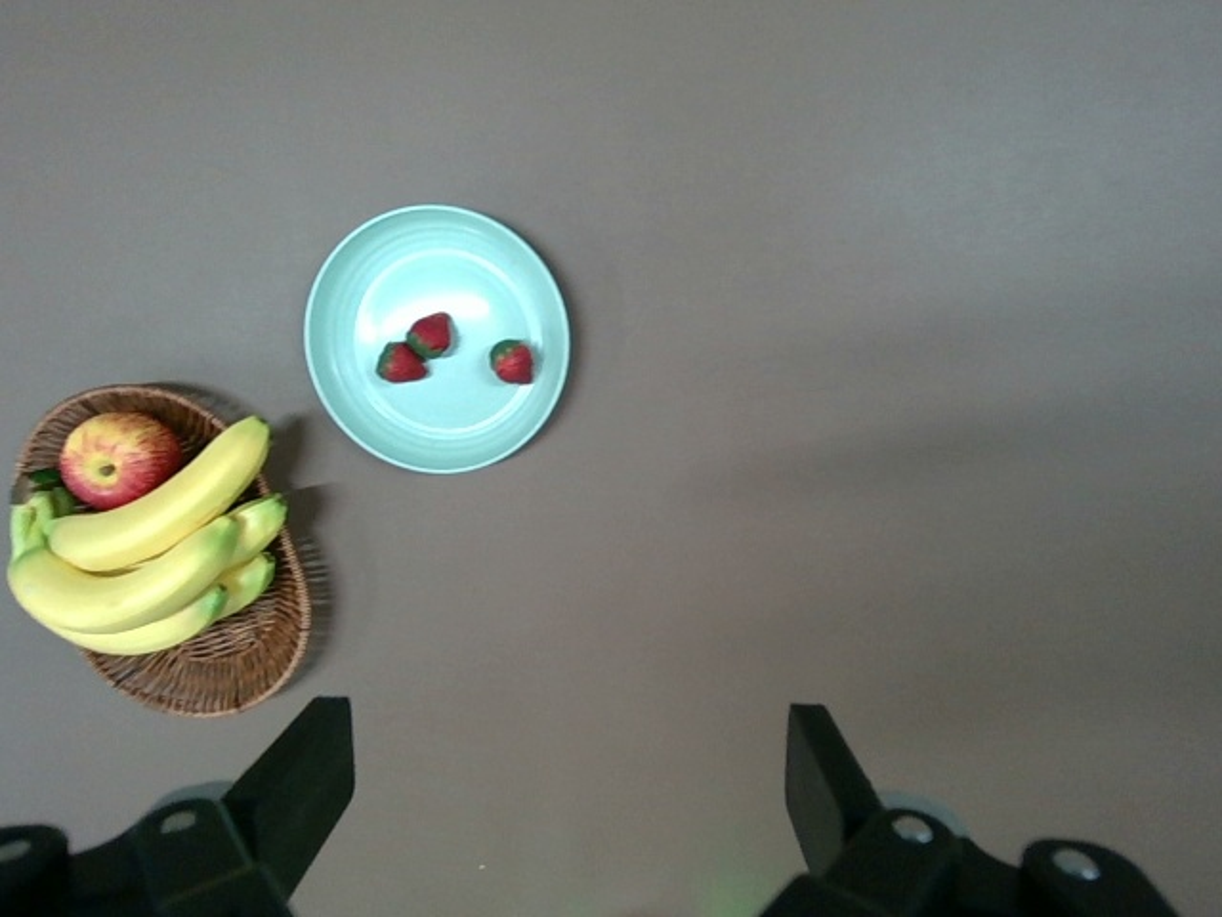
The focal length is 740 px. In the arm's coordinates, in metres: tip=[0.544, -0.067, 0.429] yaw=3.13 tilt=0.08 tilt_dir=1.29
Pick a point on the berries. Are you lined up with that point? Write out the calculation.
Berries: pixel (405, 362)
Where the gripper would land: (615, 457)
Error right in the image: about -0.153 m
Error up in the image: about 0.079 m
Image right, in the arm's axes = (cos(yaw), sin(yaw)) = (cos(3.13), sin(3.13)) = (-1.000, 0.012)
Image up, in the arm's axes = (-sin(yaw), cos(yaw)) = (-0.012, -1.000)
Move = error right * image right + error up * image up = -0.153 * (-1.000, 0.012) + 0.079 * (-0.012, -1.000) = (0.152, -0.081) m
New position = tip + move = (0.544, -0.067) + (0.152, -0.081) = (0.696, -0.148) m
Length of the move = sqrt(0.152^2 + (-0.081)^2) = 0.172 m
Lined up (within 0.02 m)? 0.172 >= 0.02, so no
